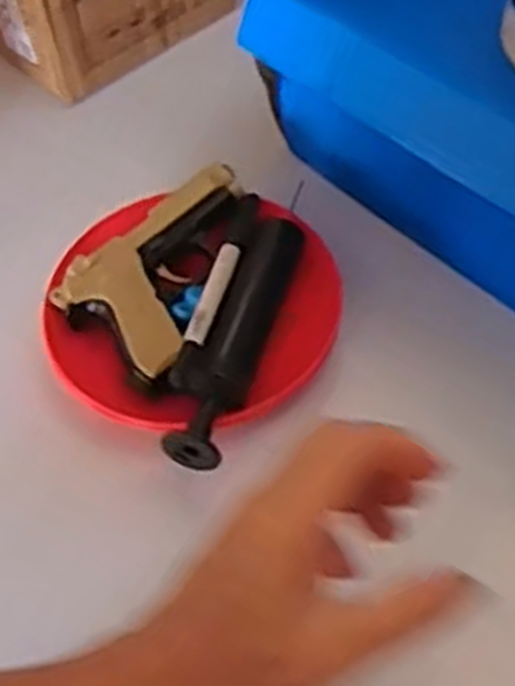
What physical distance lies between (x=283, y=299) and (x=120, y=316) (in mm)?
81

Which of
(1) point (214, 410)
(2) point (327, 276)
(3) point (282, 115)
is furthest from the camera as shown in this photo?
(3) point (282, 115)

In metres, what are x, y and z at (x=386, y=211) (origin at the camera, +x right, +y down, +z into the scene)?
(0.071, -0.072, 0.585)

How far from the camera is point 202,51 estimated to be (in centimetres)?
70.2

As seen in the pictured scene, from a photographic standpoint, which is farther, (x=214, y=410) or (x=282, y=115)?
(x=282, y=115)

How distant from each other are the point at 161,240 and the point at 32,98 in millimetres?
190

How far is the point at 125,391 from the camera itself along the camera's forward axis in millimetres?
516

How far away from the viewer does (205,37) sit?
70.0 centimetres

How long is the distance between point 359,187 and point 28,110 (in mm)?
219

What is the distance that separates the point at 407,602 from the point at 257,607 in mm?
49

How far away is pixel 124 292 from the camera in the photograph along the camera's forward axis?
0.521m

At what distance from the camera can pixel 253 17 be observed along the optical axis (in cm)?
53.8

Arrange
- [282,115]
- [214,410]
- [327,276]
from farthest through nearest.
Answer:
[282,115]
[327,276]
[214,410]

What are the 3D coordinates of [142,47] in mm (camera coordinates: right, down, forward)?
(-73, -188, 672)

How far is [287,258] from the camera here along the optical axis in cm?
53.7

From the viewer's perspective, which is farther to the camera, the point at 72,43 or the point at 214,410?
the point at 72,43

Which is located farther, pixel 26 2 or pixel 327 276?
pixel 26 2

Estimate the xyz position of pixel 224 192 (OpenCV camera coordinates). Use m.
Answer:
(-0.017, -0.080, 0.561)

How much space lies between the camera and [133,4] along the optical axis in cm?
65.2

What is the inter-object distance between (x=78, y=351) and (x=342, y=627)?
0.766 ft

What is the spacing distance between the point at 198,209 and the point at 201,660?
27.4 cm

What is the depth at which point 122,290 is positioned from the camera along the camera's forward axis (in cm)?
52.3

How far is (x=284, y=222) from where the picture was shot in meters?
0.550
